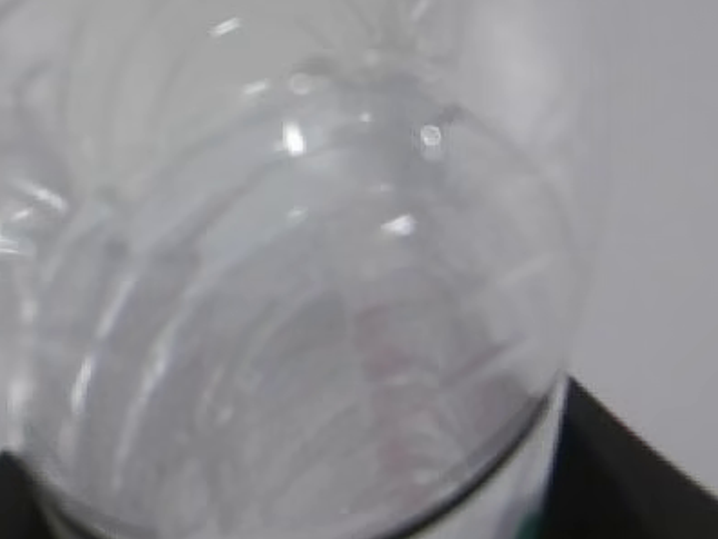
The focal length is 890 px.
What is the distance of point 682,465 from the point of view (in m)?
0.32

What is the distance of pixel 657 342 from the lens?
1.057 feet

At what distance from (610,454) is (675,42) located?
0.26 m

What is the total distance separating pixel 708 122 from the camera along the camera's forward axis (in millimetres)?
314

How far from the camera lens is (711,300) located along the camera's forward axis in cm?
31.4

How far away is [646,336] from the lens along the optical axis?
324 millimetres

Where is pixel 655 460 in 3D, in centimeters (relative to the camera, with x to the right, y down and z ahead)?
(3.0, 1.9, 9.2)

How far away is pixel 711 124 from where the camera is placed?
12.35 inches

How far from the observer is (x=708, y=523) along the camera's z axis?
0.264 ft

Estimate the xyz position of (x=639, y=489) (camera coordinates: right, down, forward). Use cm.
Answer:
(2.6, 2.0, 8.6)

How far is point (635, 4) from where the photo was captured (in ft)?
1.07

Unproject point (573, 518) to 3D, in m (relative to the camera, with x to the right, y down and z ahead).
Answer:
(0.021, 0.024, 0.090)

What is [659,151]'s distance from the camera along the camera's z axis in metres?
0.32

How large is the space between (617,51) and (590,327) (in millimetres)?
102
